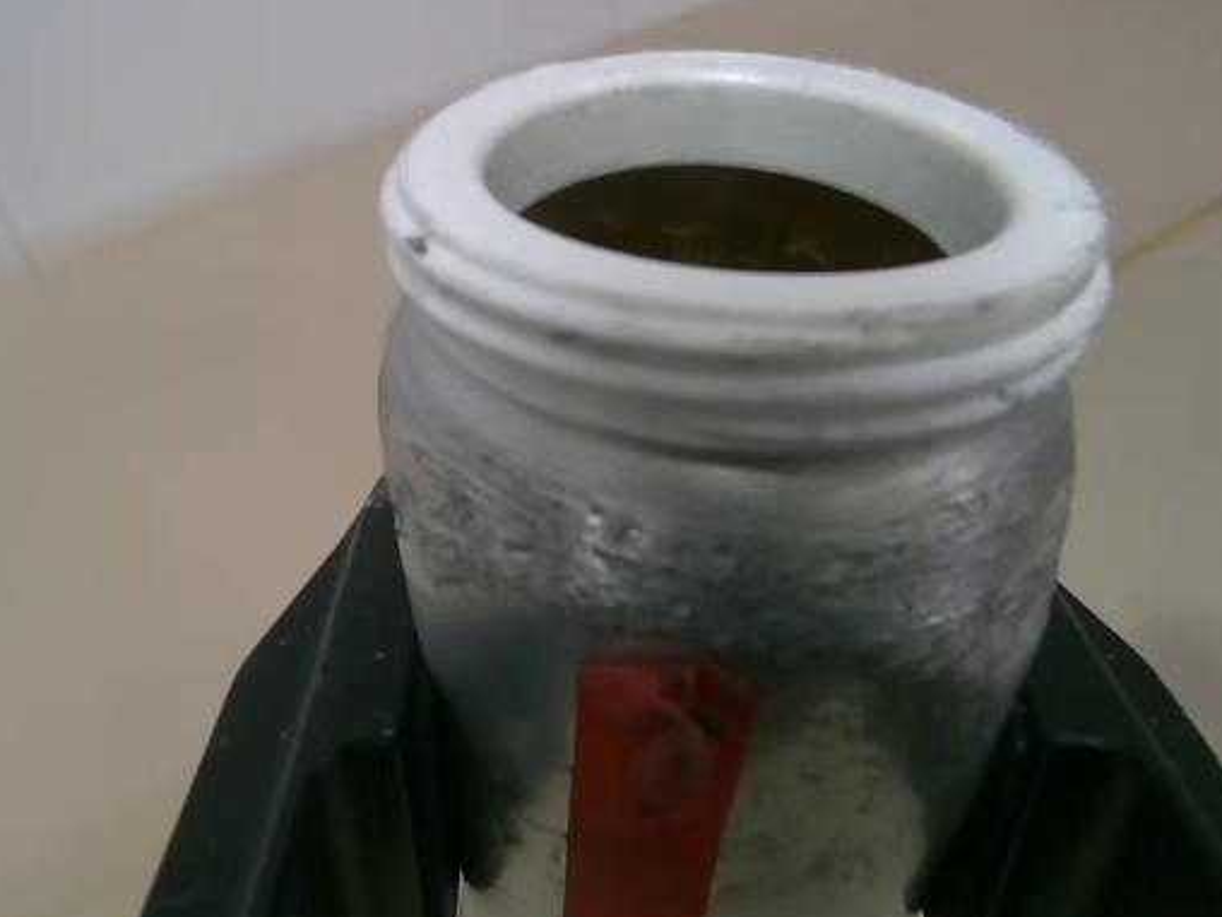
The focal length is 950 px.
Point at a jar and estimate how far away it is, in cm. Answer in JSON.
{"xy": [766, 499], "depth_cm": 5.2}
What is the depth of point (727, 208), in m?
0.071
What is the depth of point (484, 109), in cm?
6.3
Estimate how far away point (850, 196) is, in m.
0.068
